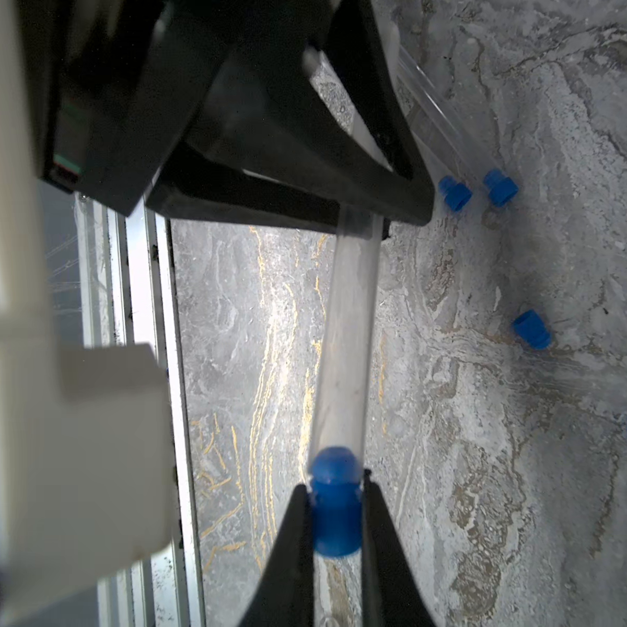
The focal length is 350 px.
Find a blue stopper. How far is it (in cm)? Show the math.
Pixel: (337, 515)
Edge pixels: (312, 502), (361, 502)
Size in pixels = 361 - 312 = 49 px
Real size ≈ 1.2 cm
Distance = focal length * real size / size in pixels = 350 * 1.2 / 49 = 8.6 cm
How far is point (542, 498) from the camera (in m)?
0.216
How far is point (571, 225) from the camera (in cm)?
22.8
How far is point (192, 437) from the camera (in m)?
0.271
